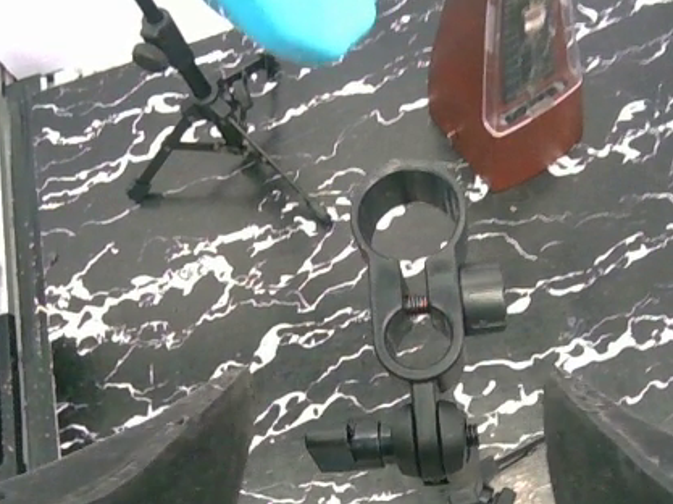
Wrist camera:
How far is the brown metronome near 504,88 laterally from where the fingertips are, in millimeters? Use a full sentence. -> Compared with the fingertips, the brown metronome near 504,88 sits off to the side by 70 mm right.
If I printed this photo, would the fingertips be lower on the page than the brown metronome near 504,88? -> Yep.
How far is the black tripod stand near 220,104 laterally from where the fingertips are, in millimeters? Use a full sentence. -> Compared with the fingertips, the black tripod stand near 220,104 sits off to the side by 134 mm left.
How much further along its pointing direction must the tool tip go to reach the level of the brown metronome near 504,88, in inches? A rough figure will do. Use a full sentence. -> For the fingertips to be even with the brown metronome near 504,88, the arm must advance 12 in.
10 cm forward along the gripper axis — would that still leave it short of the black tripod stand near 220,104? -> yep
